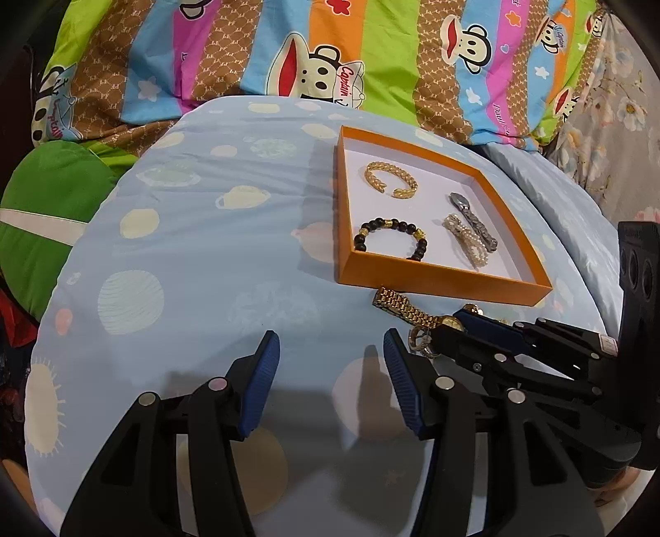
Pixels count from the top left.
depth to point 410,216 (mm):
229
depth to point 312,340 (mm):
135
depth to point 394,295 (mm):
160
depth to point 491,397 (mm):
66
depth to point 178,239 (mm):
153
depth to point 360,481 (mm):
92
